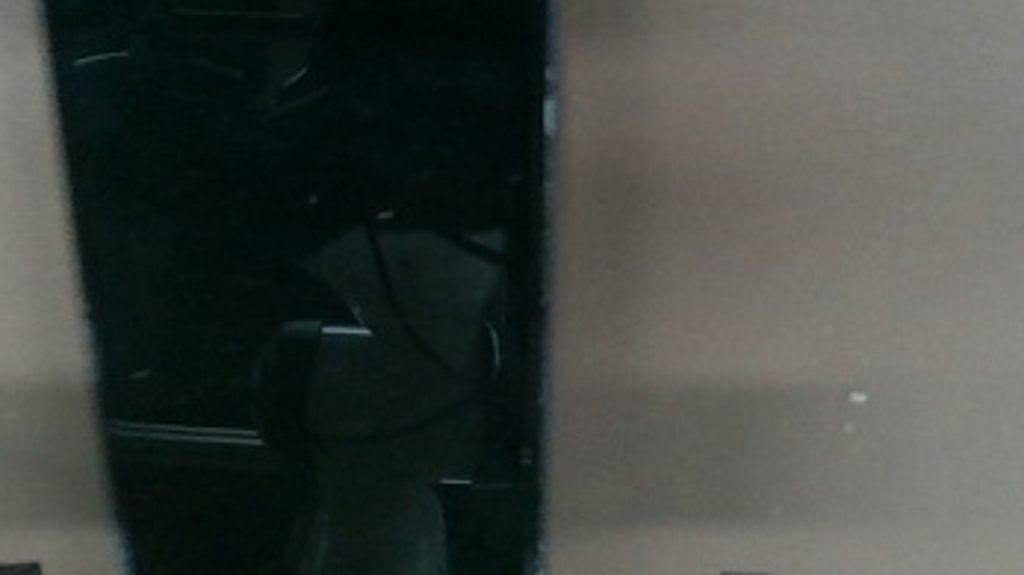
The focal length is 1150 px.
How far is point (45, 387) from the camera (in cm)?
18.9
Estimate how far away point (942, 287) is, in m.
0.184
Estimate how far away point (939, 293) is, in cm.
18.4
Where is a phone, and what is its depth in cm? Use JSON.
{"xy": [305, 113], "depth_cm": 16.0}
